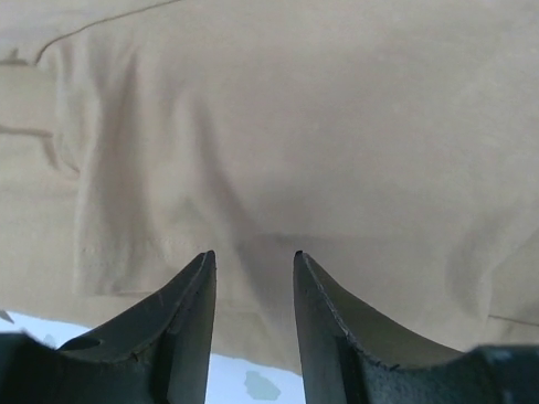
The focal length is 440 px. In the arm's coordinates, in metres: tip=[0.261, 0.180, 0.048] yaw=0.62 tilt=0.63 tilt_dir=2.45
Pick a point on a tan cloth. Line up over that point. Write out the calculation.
Tan cloth: at (389, 119)
Spot straight below the gripper: (271, 230)
Error right in the picture ≈ 0.045 m
Error up in the picture ≈ 0.046 m
Picture right, in the arm's axes = (cos(yaw), sin(yaw)) = (cos(0.62), sin(0.62)) = (0.814, 0.581)
Picture up, in the arm's axes = (-sin(yaw), cos(yaw)) = (-0.581, 0.814)
Move = error right · picture right + error up · picture up = 0.045 · (0.814, 0.581) + 0.046 · (-0.581, 0.814) = (0.010, 0.064) m
New position = tip + move = (0.261, 0.180) + (0.010, 0.064) = (0.271, 0.244) m
Length of the move = √(0.010² + 0.064²) = 0.065 m
Lined up to begin with (within 0.02 m)? 0.065 ≥ 0.02, so no
